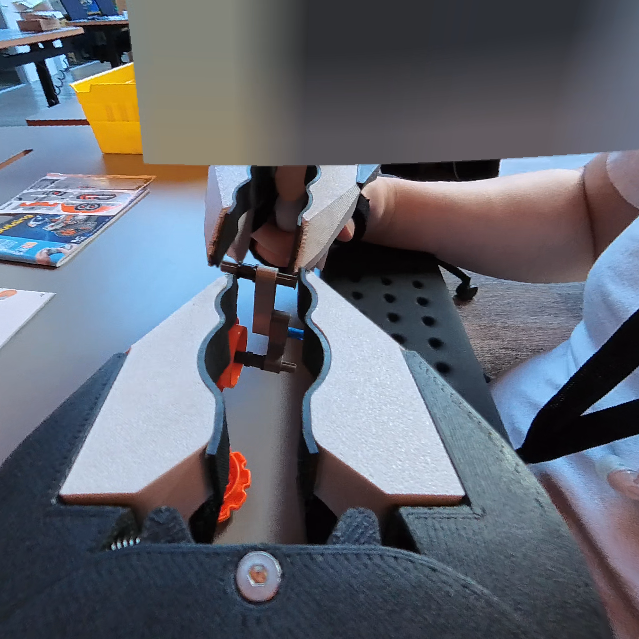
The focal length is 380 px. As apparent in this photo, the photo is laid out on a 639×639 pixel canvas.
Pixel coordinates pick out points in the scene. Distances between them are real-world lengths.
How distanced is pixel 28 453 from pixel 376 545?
0.063 meters

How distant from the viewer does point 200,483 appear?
2.76 inches

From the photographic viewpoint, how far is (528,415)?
0.804 ft

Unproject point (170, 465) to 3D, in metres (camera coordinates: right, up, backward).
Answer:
(-0.027, -0.026, -0.065)

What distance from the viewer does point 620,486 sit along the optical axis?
0.584ft

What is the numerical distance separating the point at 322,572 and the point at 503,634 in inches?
0.85

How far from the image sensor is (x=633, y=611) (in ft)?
0.575

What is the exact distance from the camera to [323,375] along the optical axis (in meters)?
0.089

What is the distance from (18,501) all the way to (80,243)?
38.0 centimetres

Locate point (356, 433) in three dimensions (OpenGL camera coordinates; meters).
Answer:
(0.006, -0.022, -0.076)

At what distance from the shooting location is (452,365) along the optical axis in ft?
0.796

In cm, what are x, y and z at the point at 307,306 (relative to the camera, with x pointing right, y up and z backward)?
(-0.5, 0.4, -12.0)

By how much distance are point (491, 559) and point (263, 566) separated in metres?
0.033

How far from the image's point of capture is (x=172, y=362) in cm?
8.8

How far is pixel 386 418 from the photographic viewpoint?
0.080 metres

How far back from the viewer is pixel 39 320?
0.919ft

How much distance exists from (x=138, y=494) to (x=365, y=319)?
71mm
